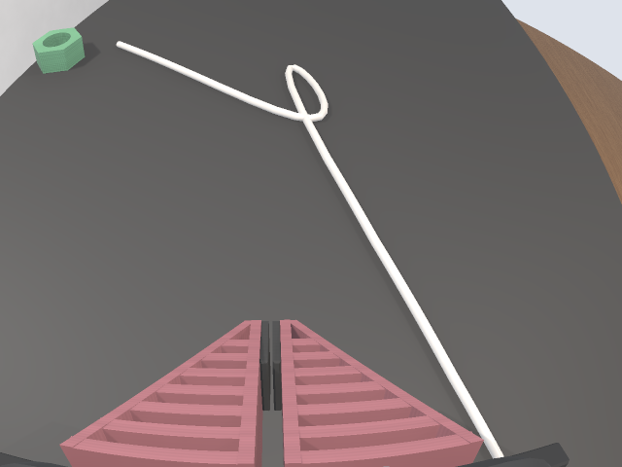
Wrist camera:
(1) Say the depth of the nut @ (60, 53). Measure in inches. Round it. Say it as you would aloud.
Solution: nine inches
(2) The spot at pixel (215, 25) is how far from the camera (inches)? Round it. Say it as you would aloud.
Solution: thirteen inches
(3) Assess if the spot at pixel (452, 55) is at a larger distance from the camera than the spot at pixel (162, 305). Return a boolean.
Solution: true
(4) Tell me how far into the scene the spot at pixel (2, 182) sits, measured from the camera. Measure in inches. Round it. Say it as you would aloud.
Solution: seven inches
